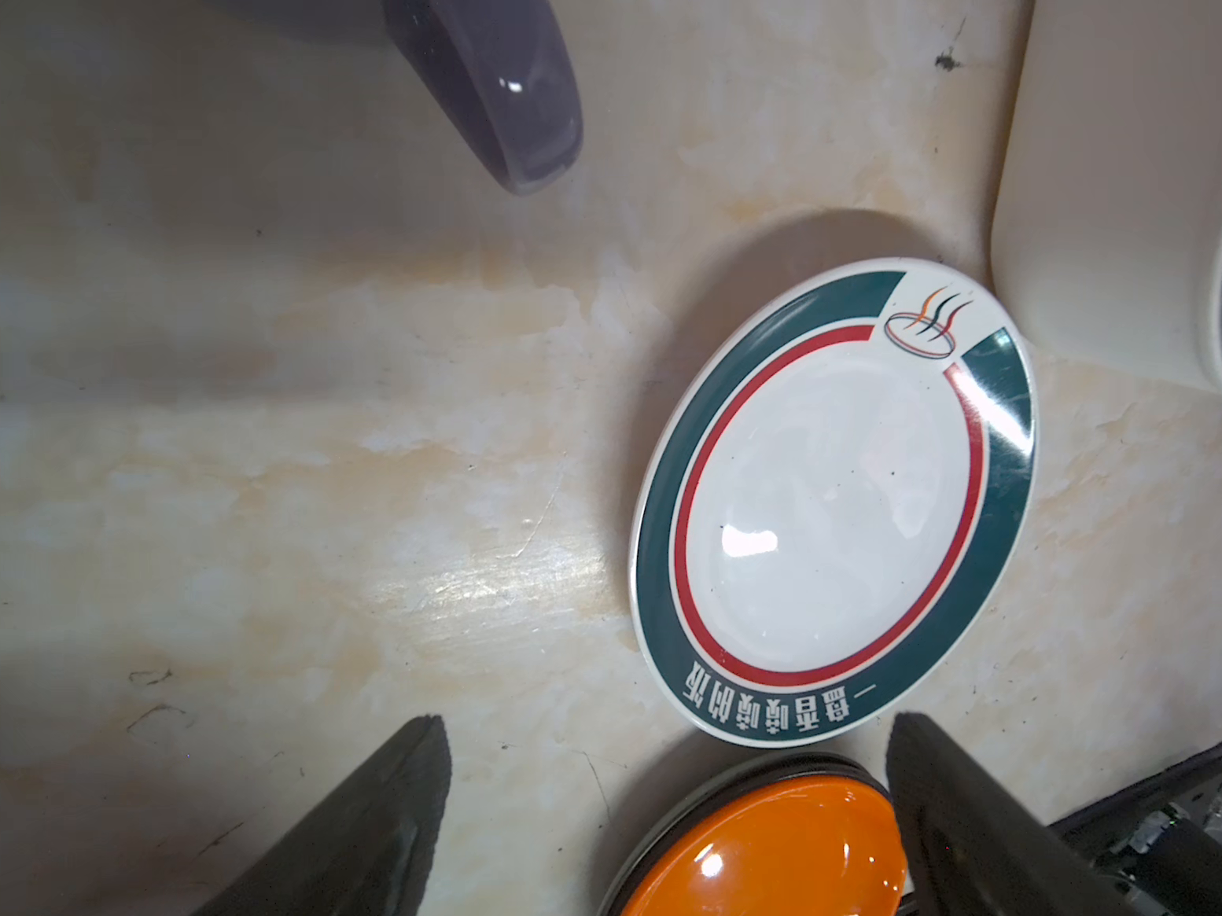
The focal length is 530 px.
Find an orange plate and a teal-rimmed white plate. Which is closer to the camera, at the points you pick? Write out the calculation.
Orange plate: pixel (789, 866), depth: about 25.6 cm
Teal-rimmed white plate: pixel (836, 493), depth: about 21.1 cm
Comparison: 21.1 < 25.6
Closer to the camera: teal-rimmed white plate
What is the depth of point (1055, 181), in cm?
16.3
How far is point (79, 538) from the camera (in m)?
0.130
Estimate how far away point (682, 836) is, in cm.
21.3
